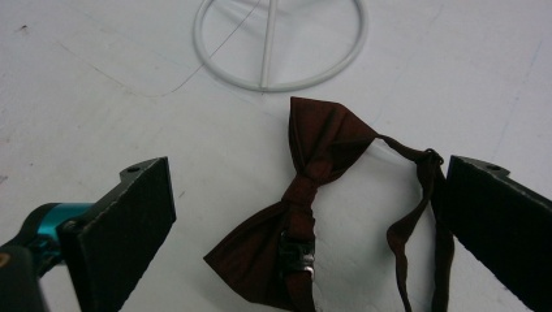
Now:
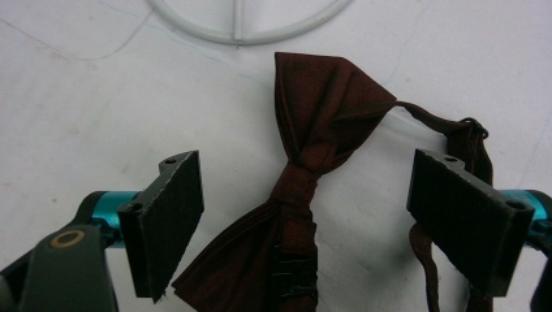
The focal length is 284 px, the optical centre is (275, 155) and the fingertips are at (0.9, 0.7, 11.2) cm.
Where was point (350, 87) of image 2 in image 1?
[344, 124]
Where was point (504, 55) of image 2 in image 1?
[460, 108]
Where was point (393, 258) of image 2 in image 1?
[375, 254]
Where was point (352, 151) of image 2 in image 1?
[344, 170]
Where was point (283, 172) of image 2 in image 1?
[292, 182]
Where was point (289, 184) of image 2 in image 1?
[296, 188]
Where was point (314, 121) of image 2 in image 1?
[316, 146]
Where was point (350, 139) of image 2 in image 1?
[343, 161]
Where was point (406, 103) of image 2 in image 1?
[384, 136]
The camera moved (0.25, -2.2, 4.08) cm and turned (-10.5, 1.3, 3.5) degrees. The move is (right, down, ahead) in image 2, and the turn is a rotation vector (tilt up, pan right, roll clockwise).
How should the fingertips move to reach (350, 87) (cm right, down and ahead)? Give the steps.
Same point in image 1: (344, 124)
Lens distortion: small
With the camera's turn undone = (344, 124) rotated by (10.5, -1.3, -3.5) degrees = (336, 66)
Disparity in y = 66 - 87 = -21 px
Pixels from centre = 66 - 155 = -89 px
Depth = (focal length * move down - pixels from centre * move ahead) / disparity = (284 * (-2.2) - (-89) * 4.08) / (-21) = (-624.8 - (-363.12)) / (-21) = -261.68 / (-21) = 12.5 cm
Right of the camera = (x - centre x) * depth / focal length = (350 - 275) * 12.5 / 284 = 3.3 cm
Down from the camera = (y - centre y) * depth / focal length = (87 - 155) * 12.5 / 284 = -3.0 cm
Offset = (right, down, depth) - fingertips = (3.3, -3.0, 12.5) - (0.9, 0.7, 11.2) = (2.4, -3.7, 1.3) cm
Between the fingers? no
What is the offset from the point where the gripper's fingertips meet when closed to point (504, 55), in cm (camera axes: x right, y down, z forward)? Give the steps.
Same point in image 1: (460, 108)
Lens distortion: small
With the camera's turn undone = (460, 108) rotated by (10.5, -1.3, -3.5) degrees = (455, 42)
Disparity in x = 455 - 504 = -49 px
Pixels from centre = 455 - 275 = 180 px
Depth = (focal length * move right - pixels from centre * move ahead) / disparity = (284 * 0.25 - 180 * 4.08) / (-49) = (71 - 734.4) / (-49) = -663.4 / (-49) = 13.5 cm
Right of the camera = (x - centre x) * depth / focal length = (504 - 275) * 13.5 / 284 = 10.9 cm
Down from the camera = (y - centre y) * depth / focal length = (55 - 155) * 13.5 / 284 = -4.8 cm
Offset = (right, down, depth) - fingertips = (10.9, -4.8, 13.5) - (0.9, 0.7, 11.2) = (10.0, -5.5, 2.3) cm
Between the fingers? no
